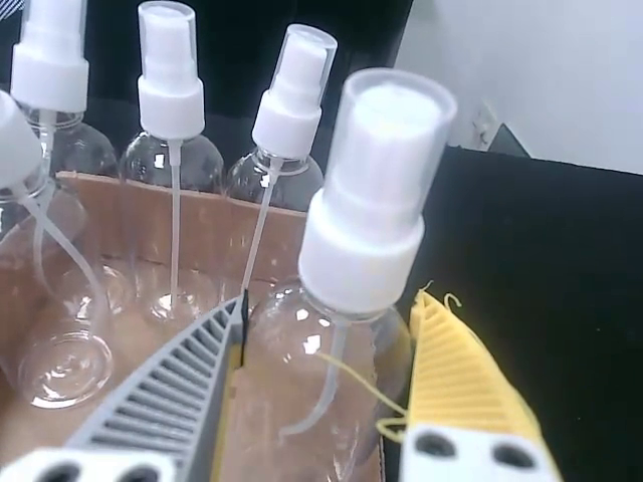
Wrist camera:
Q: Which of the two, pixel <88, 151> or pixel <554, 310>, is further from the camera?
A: pixel <554, 310>
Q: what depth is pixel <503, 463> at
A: 7.3 cm
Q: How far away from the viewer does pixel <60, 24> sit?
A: 14.4 cm
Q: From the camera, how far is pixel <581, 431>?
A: 23.6 cm
